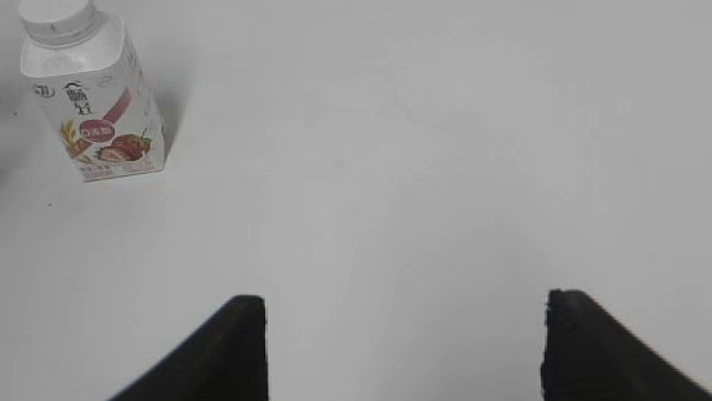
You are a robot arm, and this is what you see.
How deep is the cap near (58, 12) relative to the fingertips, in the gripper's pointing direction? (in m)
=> The cap near (58, 12): 0.262 m.
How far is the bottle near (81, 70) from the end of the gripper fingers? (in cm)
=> It measures 31.8 cm.
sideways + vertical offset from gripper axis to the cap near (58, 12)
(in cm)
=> It's 18.4 cm left and 2.7 cm up in the gripper's frame.
